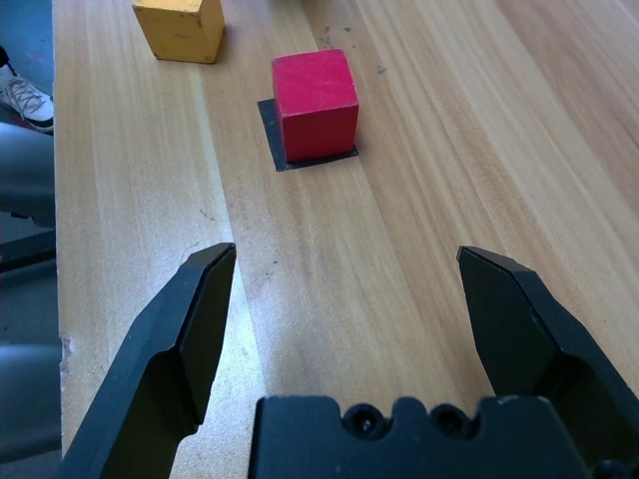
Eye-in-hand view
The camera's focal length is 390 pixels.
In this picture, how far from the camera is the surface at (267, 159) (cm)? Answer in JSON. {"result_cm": 23.4}
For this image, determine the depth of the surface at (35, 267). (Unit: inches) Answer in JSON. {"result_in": 41.9}
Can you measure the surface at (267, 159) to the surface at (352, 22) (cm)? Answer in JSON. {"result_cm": 13.1}
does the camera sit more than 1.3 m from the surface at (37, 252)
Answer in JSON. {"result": false}
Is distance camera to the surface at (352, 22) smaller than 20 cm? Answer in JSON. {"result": false}
